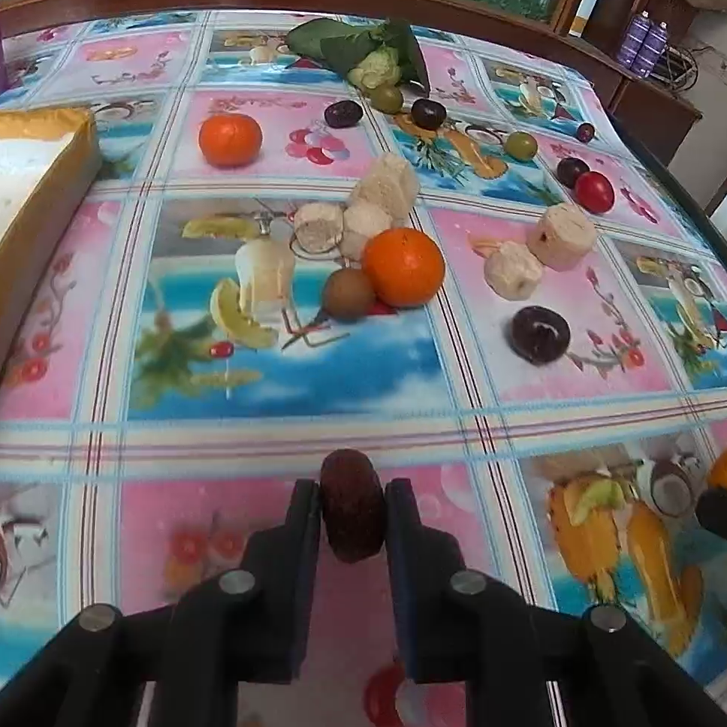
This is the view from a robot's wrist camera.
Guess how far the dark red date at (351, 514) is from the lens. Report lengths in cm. 10.8 centimetres
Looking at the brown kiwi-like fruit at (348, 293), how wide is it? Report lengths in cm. 2.1 centimetres
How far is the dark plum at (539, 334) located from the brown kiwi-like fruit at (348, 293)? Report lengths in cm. 8.4 centimetres
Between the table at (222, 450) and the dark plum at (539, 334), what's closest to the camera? The table
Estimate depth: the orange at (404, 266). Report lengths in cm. 18.0 centimetres
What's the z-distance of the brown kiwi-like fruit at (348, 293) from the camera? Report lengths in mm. 178 millimetres
